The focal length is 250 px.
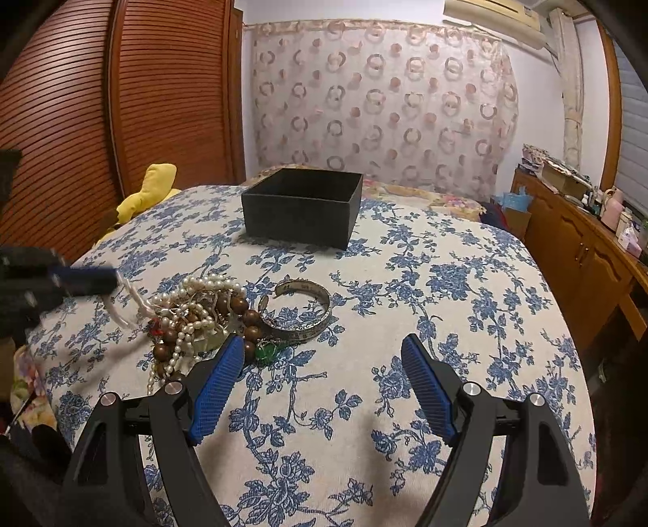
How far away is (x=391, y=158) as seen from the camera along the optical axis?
1.88m

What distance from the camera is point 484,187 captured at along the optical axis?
67.42 inches

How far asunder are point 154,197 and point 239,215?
44.6 cm

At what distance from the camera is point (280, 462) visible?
0.356ft

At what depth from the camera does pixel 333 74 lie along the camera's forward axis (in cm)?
156.7

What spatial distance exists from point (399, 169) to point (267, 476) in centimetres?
217.7

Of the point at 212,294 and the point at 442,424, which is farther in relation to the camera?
the point at 212,294

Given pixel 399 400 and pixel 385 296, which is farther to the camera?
pixel 385 296

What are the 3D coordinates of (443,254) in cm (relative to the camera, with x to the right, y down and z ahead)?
(14.7, -2.3, 27.9)

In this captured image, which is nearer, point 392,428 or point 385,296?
point 392,428

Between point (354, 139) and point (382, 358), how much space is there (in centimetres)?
208.4

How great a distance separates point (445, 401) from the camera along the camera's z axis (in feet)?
0.22

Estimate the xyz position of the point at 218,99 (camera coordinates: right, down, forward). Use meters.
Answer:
(-0.554, -0.921, 0.996)

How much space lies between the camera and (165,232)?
0.32m

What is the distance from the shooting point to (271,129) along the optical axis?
1992mm

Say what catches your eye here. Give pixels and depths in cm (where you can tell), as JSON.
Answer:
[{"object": "green stone", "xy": [267, 352], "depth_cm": 16.3}, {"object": "blue-flowered bedspread", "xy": [405, 284], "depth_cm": 23.3}, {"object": "silver bangle", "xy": [302, 312]}, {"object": "black box", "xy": [302, 207], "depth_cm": 26.0}]

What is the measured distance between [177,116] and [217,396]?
1190mm

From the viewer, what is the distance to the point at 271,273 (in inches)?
9.61
